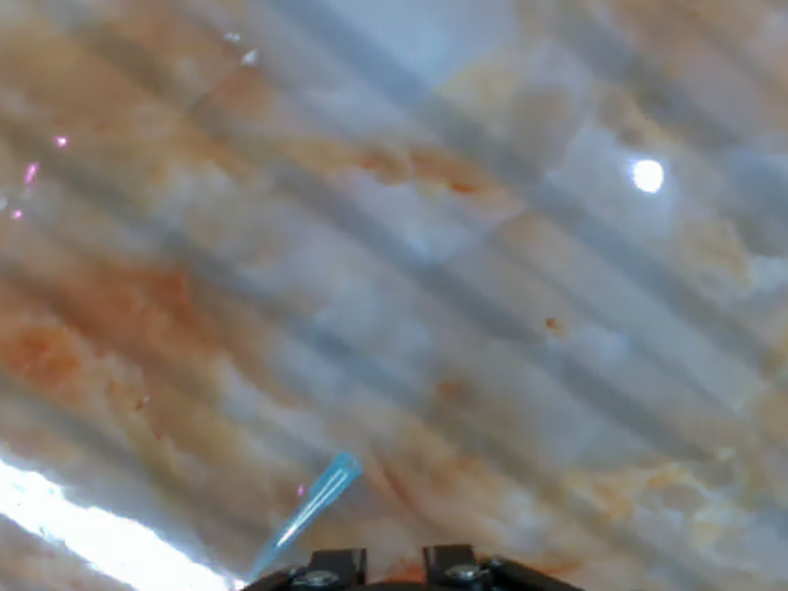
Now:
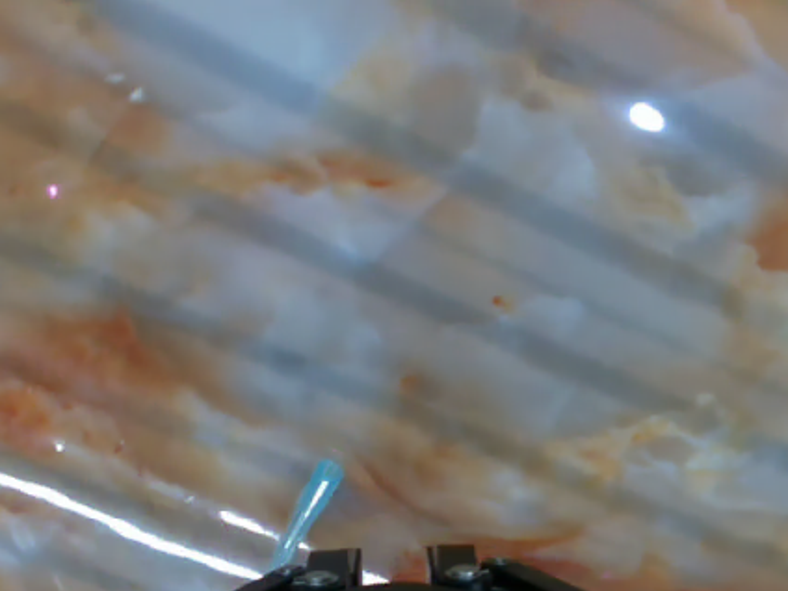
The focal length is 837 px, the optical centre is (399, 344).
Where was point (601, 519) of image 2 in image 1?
[600, 557]
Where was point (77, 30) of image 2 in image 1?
out of view
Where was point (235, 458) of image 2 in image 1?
[255, 435]
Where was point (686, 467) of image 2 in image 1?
[693, 518]
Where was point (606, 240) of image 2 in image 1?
[667, 283]
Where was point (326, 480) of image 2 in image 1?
[341, 474]
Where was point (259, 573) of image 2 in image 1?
[252, 562]
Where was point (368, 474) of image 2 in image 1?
[384, 475]
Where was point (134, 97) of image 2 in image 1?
[247, 59]
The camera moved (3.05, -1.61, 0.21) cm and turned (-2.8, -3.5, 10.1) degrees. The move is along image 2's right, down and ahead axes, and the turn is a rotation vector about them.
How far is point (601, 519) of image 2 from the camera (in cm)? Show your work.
Same point in image 1: (600, 557)
Lens distortion: small
Corrected for the turn = (600, 557) rotated by (2.8, 3.5, -10.1) degrees = (684, 474)
Shift in x = 684 - 601 = 83 px
Pixels from centre = 684 - 399 = 285 px
Depth = (focal length * move right - pixels from centre * move ahead) / shift = (837 * 3.05 - 285 * 0.21) / 83 = (2552.85 - 59.85) / 83 = 2493 / 83 = 30.0 cm
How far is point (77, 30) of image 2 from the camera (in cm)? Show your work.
Same point in image 1: out of view, so can't triangulate
Depth ~ 22.6 cm
